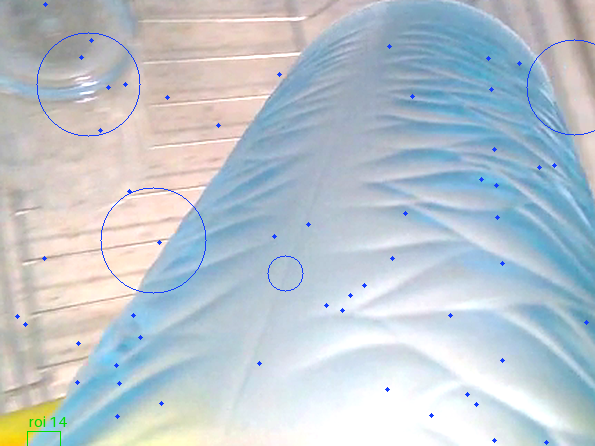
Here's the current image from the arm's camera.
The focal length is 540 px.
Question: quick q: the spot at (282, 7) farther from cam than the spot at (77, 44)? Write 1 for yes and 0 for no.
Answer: 1

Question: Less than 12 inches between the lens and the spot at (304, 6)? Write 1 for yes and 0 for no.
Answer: 0

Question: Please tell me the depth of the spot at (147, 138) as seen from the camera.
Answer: 14.8 inches or so.

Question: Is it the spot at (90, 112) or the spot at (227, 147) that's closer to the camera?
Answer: Going with the spot at (90, 112).

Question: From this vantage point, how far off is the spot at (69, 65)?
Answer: Looks like 8.3 inches.

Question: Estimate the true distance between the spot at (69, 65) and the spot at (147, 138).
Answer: Best guess: 6.5 inches.

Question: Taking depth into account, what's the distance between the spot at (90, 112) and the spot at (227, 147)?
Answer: Looks like 6.4 inches.

